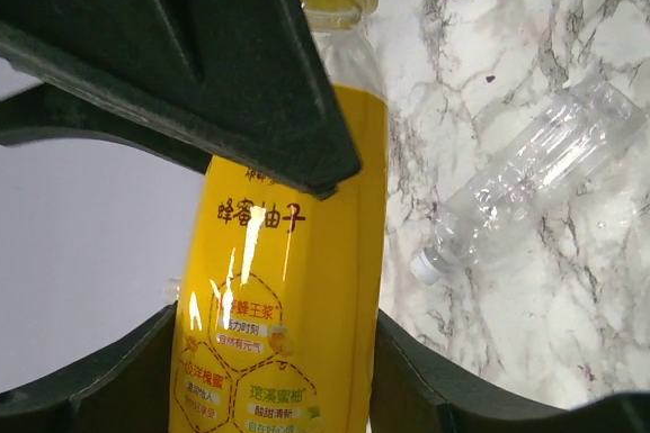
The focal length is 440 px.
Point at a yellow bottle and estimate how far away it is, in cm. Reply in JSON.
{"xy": [273, 346], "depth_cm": 10.4}
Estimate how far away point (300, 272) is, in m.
0.10
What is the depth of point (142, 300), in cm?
78.1
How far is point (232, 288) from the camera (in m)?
0.11
